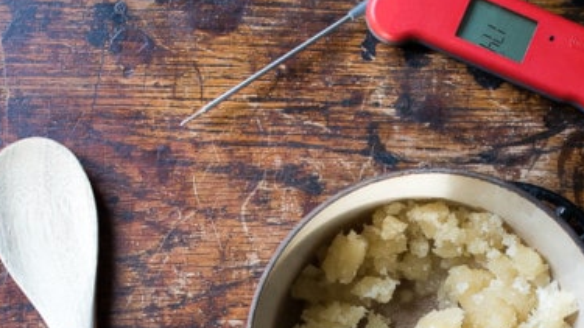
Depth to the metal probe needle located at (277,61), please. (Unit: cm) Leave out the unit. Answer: 70.2
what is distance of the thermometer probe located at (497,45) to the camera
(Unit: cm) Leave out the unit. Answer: 69.6
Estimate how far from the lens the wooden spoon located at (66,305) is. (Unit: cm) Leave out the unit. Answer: 69.4
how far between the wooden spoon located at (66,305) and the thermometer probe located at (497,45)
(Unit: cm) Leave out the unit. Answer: 26.0
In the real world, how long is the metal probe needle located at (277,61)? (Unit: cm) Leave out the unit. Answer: 11.6
